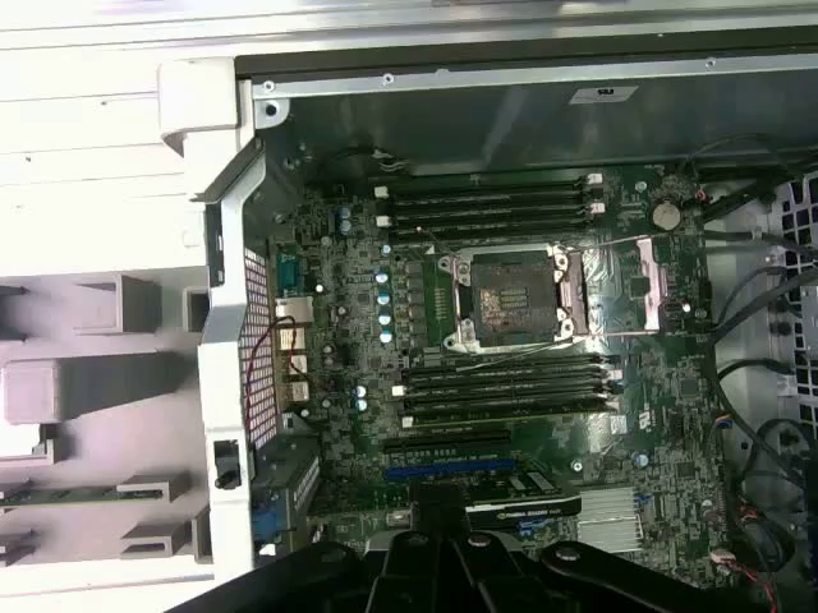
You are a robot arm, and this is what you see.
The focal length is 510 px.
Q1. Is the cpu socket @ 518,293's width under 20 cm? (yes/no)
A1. Yes.

